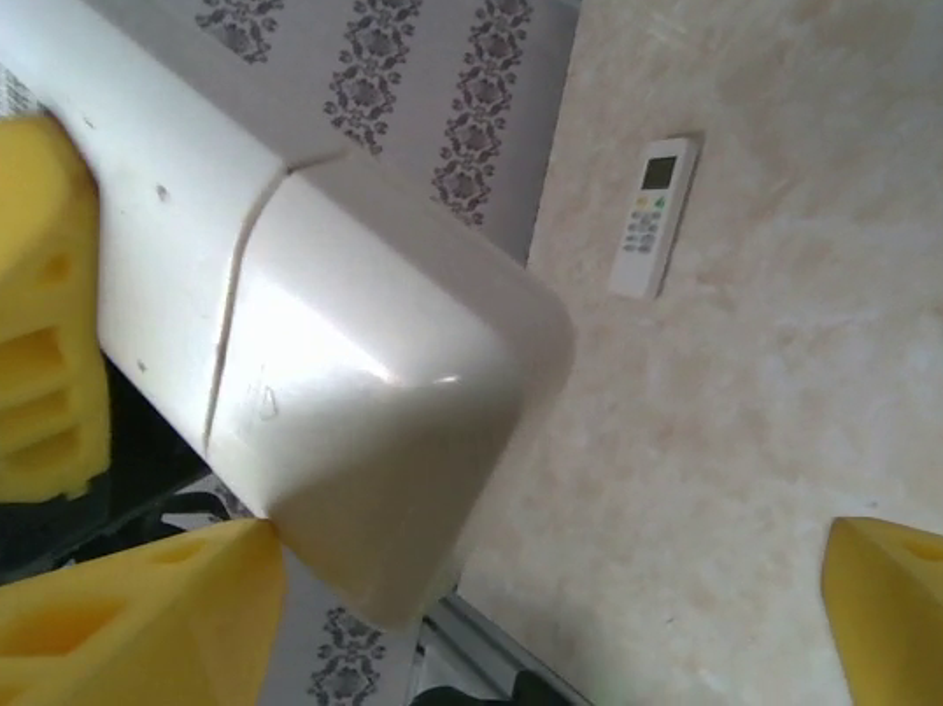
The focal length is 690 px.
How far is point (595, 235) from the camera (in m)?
0.64
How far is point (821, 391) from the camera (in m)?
0.39
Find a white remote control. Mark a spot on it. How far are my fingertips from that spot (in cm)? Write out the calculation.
Where the fingertips would meet: at (553, 553), depth: about 9.3 cm
White remote control: at (659, 193), depth: about 54.6 cm
Forward = object depth - fingertip depth = 54.6 - 9.3 = 45.3 cm
Right of the fingertips: about 8.7 cm
Down from the fingertips: about -11.4 cm
Straight-line distance = sqrt(forward^2 + right^2 + down^2) = sqrt(45.3^2 + 8.7^2 + (-11.4)^2) = 47.5 cm
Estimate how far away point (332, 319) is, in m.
0.07
